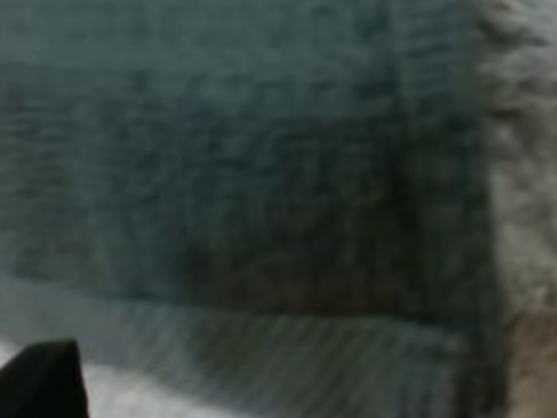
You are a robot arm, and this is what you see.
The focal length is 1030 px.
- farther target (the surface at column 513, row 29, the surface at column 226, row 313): The surface at column 226, row 313
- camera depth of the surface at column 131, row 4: 127 millimeters
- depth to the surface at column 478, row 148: 111 millimeters
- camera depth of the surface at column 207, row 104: 124 millimeters
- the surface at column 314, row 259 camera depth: 125 millimeters
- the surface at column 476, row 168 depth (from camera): 112 millimeters
